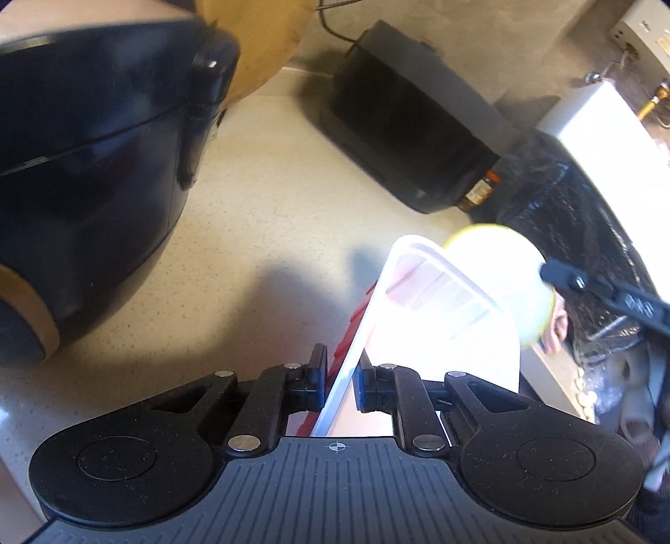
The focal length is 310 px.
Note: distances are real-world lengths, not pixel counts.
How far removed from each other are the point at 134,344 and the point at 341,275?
21.7cm

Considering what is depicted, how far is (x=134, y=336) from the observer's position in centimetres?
18.4

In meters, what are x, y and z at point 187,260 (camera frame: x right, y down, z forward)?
(-0.126, -0.012, 0.244)

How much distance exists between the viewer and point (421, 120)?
448 mm

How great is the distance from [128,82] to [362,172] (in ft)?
1.547

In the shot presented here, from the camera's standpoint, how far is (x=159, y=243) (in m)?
0.189

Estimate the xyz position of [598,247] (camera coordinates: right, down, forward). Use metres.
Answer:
(0.539, -0.056, 0.486)

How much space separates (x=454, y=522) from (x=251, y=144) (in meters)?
0.444

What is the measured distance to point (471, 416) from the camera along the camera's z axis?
0.068 metres

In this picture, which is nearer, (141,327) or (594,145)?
(141,327)

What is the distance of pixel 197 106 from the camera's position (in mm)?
121

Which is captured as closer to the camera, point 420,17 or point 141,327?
point 141,327

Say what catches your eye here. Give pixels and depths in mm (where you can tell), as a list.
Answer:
- cup (498, 268)
- black bag (578, 218): 501 mm
- white plastic tray (423, 293): 230 mm
- black rice cooker (92, 168): 88 mm

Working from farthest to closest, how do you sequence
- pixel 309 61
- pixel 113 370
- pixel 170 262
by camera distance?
1. pixel 309 61
2. pixel 170 262
3. pixel 113 370

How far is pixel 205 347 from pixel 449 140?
1.479ft

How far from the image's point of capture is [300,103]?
58.2 cm

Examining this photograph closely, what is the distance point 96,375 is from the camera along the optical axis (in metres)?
0.153

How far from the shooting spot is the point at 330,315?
294 millimetres
